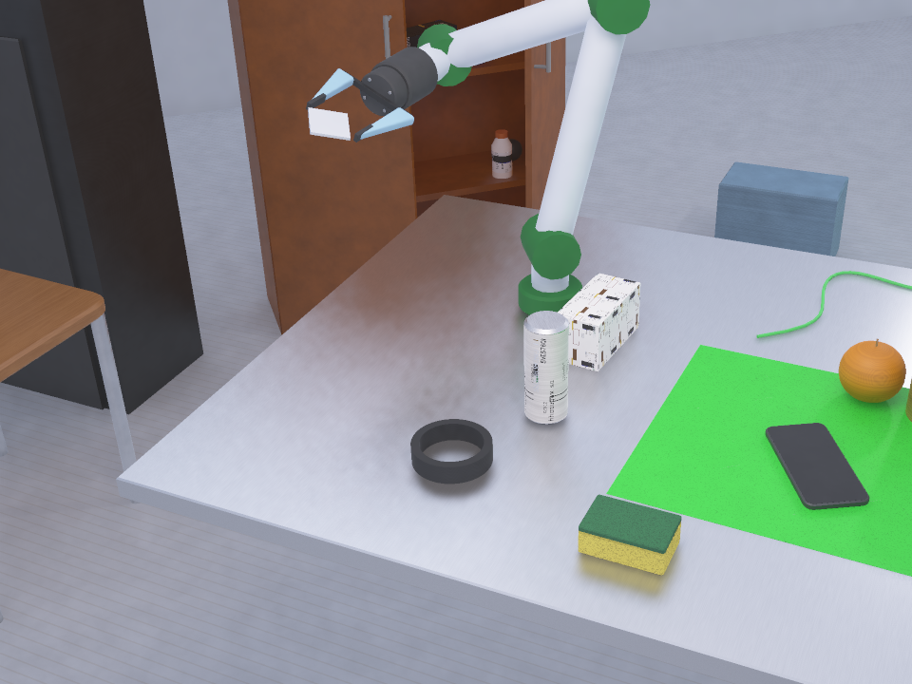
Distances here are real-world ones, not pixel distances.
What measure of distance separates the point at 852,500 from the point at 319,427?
625mm

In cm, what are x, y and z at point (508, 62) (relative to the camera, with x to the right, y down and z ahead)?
(12.4, -66.0, 279.2)

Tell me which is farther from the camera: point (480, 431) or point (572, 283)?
point (572, 283)

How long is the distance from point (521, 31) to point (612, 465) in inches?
23.39

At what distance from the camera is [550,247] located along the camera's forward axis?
5.279 feet

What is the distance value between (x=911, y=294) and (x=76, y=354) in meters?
1.763

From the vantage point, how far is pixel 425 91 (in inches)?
63.63

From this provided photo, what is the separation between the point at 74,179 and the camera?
237.2 cm

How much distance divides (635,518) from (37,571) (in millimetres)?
1408

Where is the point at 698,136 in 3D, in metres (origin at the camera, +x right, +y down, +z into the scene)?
(0.819, -0.694, 3.996)

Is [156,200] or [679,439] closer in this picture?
[679,439]

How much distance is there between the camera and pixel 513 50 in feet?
5.255

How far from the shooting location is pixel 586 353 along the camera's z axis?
60.46 inches

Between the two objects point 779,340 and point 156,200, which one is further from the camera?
point 156,200

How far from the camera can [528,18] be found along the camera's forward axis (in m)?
1.553

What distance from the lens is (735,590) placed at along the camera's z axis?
1182 millimetres

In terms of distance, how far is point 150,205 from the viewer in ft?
8.485

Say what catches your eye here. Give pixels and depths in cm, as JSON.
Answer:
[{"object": "box", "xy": [601, 319], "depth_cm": 151.6}, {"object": "phone", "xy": [816, 466], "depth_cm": 133.6}]
